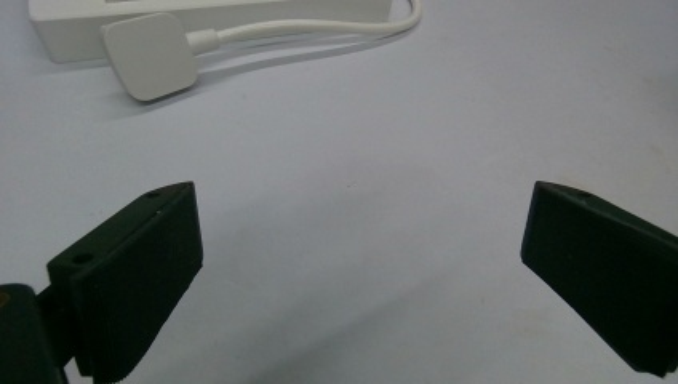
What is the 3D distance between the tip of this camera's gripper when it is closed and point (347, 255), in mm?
41

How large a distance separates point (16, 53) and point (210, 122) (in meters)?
0.112

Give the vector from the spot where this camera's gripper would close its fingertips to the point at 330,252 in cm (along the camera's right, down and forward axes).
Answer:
(-1.3, 1.8, 3.5)

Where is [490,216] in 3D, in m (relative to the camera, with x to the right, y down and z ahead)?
(0.075, 0.012, 0.173)

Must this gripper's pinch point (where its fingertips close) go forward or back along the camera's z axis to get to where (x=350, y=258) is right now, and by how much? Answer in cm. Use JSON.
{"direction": "forward", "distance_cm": 3.5}

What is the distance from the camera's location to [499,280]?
154 mm

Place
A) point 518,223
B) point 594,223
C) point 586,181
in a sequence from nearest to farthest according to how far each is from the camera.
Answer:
point 594,223
point 518,223
point 586,181

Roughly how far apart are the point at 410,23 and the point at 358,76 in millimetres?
73

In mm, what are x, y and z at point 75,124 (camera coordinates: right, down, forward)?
(-126, -33, 164)

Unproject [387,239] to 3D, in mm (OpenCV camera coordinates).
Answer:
(22, 21, 157)

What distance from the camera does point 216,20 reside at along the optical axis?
0.201 meters

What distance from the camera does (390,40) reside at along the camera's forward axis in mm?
243

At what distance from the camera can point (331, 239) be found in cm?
15.2

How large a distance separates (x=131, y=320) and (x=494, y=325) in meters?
0.132

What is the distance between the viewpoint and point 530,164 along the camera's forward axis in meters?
0.197

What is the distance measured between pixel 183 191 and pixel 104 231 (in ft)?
0.066

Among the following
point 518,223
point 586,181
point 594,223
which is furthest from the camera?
point 586,181

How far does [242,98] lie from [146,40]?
5.1 centimetres

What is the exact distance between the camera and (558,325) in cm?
14.7

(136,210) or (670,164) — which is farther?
(670,164)

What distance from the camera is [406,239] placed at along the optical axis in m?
0.158

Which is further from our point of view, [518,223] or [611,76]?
[611,76]

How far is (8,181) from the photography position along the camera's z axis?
5.64 inches

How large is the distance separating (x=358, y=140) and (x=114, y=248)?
0.140 metres

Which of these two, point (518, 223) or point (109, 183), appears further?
point (518, 223)

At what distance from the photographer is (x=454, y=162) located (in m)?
0.189

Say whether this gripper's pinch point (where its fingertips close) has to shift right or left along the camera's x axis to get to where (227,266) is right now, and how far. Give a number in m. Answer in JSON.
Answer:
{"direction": "left", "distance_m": 0.054}
